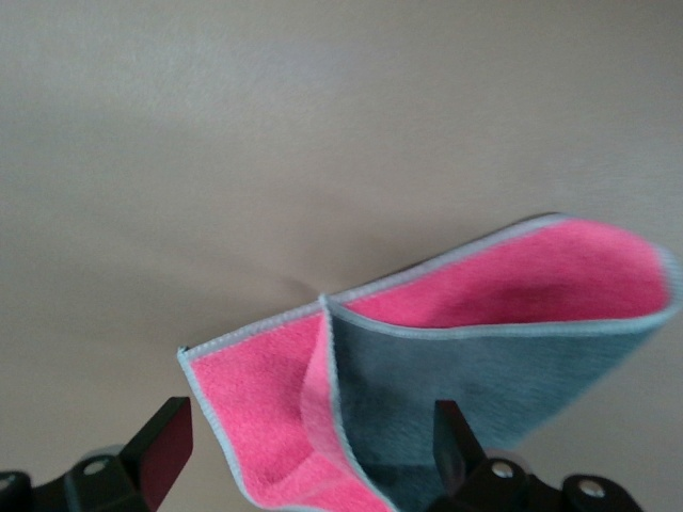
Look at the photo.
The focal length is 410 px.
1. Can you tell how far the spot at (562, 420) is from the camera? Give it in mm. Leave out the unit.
221
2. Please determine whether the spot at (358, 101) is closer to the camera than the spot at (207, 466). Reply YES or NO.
YES.
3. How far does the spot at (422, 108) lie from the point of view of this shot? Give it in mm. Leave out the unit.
192
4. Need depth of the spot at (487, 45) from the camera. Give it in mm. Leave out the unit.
186
